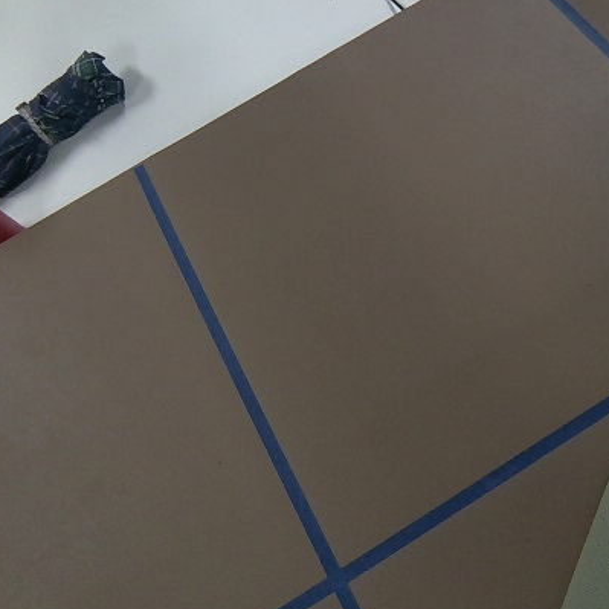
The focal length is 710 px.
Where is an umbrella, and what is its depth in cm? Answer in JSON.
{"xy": [8, 157], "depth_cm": 77.3}
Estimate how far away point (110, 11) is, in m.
0.886
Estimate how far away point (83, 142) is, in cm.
80.5
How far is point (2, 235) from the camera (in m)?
0.706
